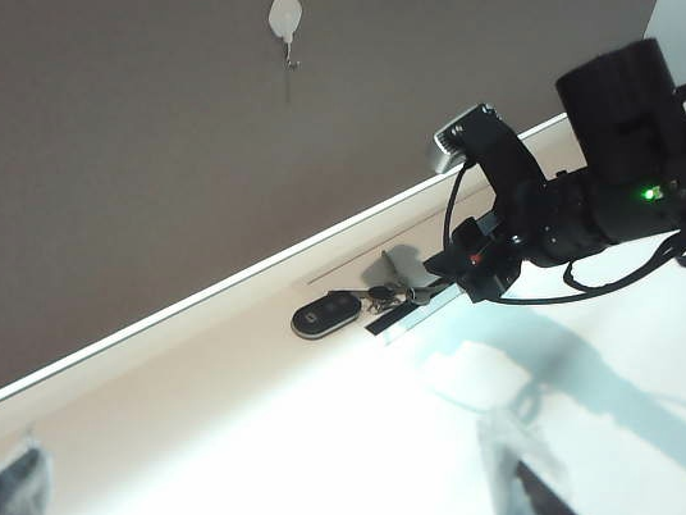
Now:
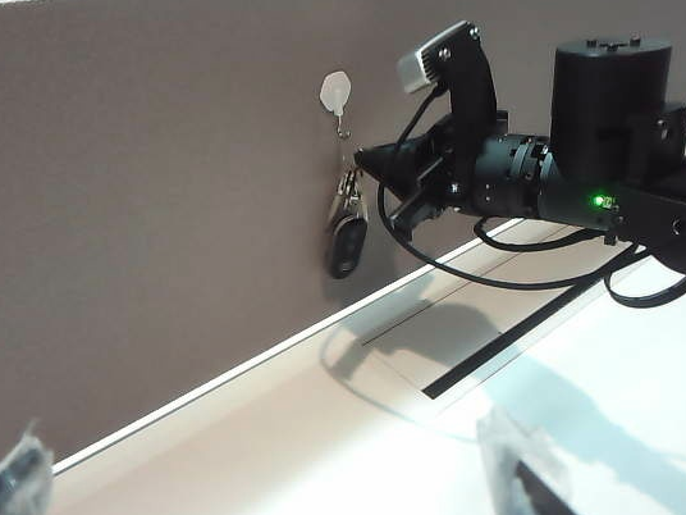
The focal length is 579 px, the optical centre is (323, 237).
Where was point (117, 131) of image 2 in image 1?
[42, 40]
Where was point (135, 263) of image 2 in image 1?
[65, 189]
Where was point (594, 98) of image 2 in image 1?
moved
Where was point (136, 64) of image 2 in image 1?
out of view
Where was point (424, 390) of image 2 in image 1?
[368, 326]
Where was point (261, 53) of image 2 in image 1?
out of view
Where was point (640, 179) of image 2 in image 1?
moved
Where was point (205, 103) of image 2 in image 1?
[142, 16]
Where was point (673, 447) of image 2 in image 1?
[599, 382]
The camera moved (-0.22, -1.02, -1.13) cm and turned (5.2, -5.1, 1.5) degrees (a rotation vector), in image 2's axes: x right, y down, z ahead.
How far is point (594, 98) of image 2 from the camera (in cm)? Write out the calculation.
In image 1: it moved, so can't triangulate
Depth by eye ≈ 32.6 cm
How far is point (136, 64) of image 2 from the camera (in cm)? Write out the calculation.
In image 1: out of view, so can't triangulate
Depth by eye ≈ 35.4 cm
